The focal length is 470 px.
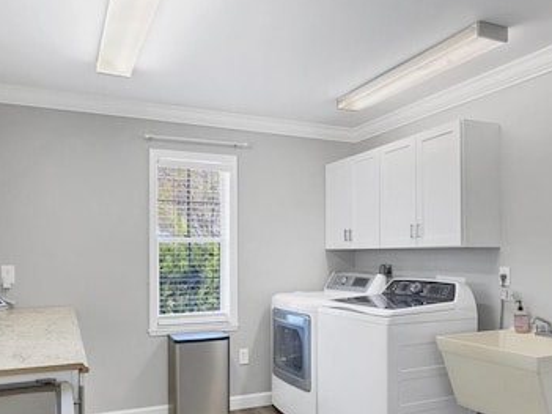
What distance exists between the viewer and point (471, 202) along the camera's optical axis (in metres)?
3.02

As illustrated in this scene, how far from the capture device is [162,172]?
3867 millimetres

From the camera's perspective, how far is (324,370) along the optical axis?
126 inches

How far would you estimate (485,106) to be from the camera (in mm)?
3305

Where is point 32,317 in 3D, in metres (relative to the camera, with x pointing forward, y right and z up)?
(2.62, -1.44, -0.65)

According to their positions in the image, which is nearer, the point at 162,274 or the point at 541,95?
the point at 541,95

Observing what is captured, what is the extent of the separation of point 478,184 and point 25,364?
107 inches

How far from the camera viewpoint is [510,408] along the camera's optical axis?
2.37 meters

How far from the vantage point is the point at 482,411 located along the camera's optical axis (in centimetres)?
253

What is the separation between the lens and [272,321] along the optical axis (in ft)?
13.2

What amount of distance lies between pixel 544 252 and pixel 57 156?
3.33 m

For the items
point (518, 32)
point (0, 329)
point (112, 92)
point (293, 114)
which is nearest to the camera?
point (0, 329)

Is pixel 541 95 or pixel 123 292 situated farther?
pixel 123 292

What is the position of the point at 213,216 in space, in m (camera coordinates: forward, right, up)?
(4.06, -0.56, -0.09)

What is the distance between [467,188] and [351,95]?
1072 mm

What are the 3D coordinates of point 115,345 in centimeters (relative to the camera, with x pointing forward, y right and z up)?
(347, -125, -108)

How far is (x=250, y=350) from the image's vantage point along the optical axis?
3977mm

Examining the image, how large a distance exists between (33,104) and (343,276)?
282cm

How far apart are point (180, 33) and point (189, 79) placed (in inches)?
25.9

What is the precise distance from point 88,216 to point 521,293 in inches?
119

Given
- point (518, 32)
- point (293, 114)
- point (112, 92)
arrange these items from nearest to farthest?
point (518, 32) → point (112, 92) → point (293, 114)

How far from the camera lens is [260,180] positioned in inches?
164

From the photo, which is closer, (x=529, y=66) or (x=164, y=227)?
(x=529, y=66)
